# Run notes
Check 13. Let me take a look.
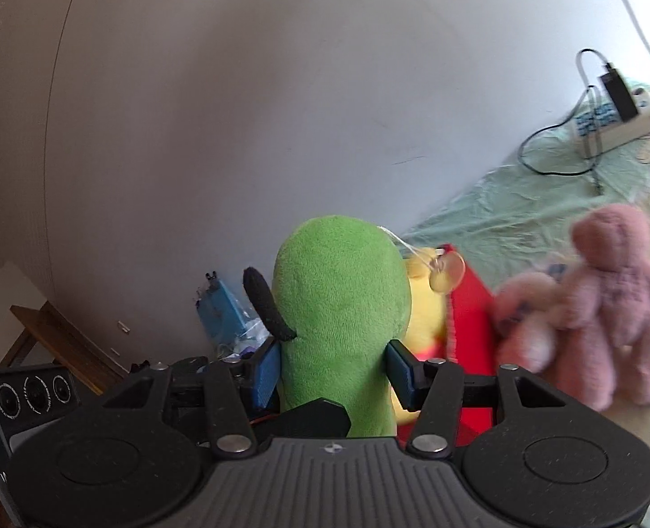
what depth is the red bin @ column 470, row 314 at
270 millimeters
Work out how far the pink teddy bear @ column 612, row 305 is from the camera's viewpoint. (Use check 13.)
172 millimeters
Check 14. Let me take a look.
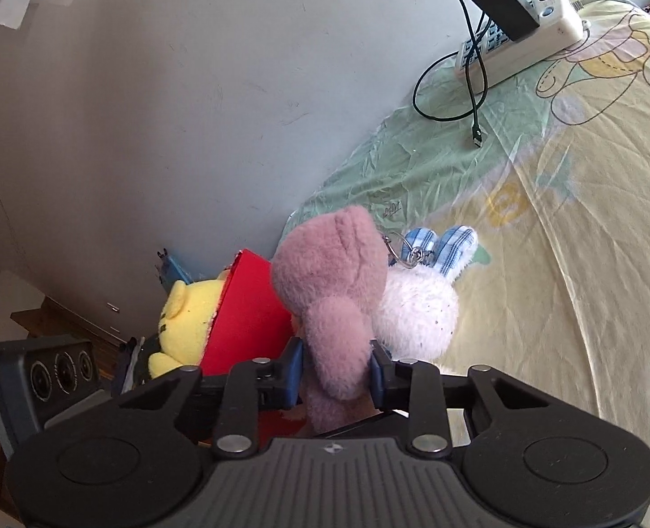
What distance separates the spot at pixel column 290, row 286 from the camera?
145 millimeters
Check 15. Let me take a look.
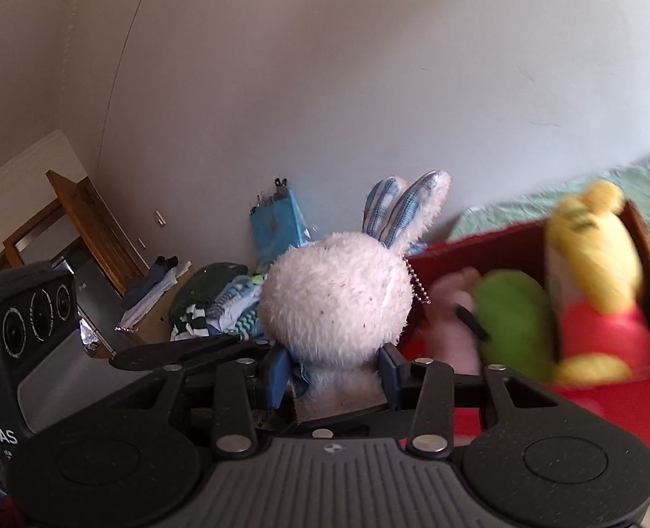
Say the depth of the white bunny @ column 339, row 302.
118 millimeters
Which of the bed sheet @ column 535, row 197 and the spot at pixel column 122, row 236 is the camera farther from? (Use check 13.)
The spot at pixel column 122, row 236
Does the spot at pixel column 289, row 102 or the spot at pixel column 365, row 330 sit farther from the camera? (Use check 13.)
The spot at pixel column 289, row 102
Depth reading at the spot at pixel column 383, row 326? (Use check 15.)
122 millimeters
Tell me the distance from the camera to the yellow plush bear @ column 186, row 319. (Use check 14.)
264 millimeters
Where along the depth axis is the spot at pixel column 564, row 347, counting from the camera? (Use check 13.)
215 millimeters
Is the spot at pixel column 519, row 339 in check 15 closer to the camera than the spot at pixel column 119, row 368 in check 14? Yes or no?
Yes
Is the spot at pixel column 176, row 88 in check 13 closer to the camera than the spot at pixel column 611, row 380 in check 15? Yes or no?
No
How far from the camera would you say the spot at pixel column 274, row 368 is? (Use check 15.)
100 millimeters
